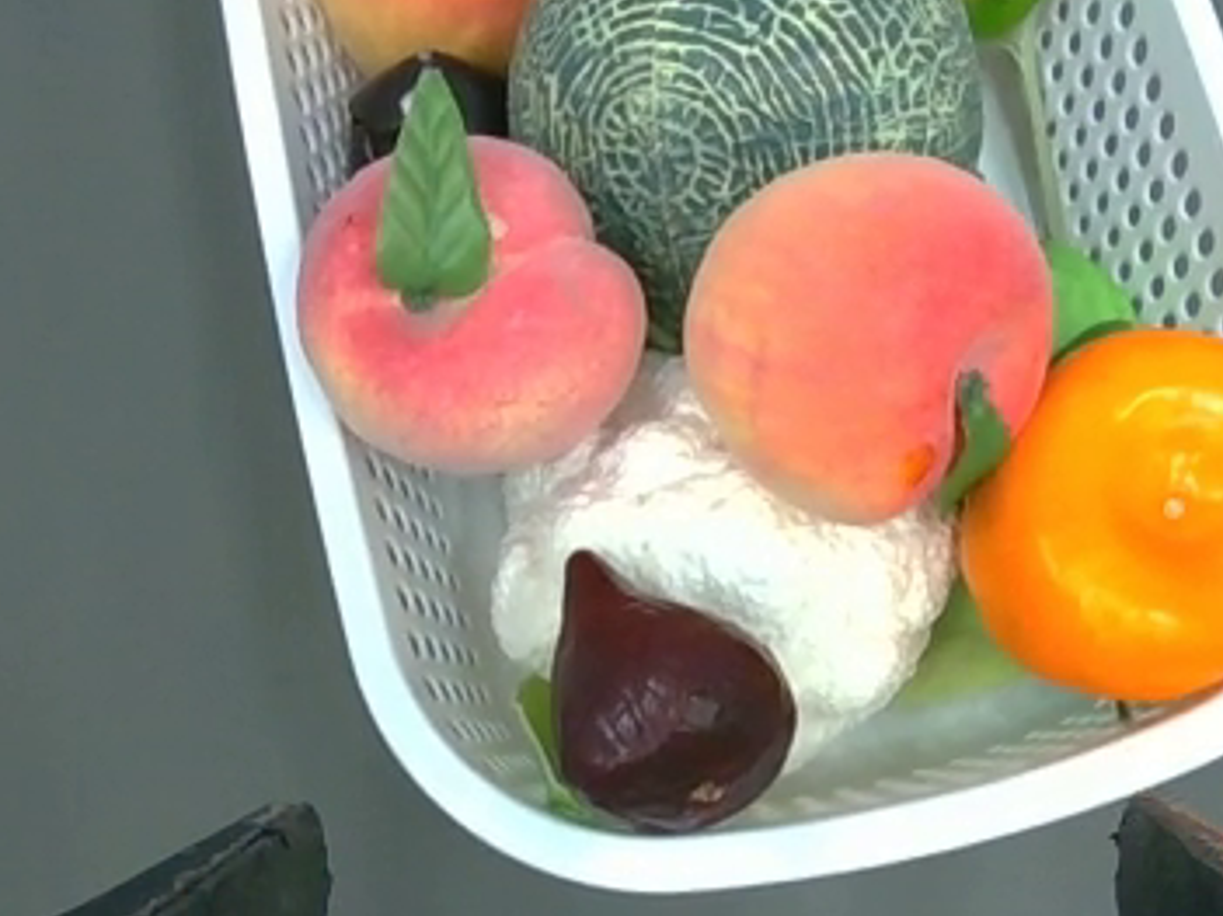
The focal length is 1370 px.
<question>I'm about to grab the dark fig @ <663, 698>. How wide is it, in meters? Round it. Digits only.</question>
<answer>0.05</answer>
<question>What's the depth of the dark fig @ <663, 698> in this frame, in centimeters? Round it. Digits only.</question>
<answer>29</answer>
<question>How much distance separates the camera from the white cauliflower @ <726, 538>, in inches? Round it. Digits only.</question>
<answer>12</answer>
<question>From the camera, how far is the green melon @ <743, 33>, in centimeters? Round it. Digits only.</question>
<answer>30</answer>
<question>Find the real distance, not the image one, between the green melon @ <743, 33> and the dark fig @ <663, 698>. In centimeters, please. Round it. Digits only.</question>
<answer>15</answer>
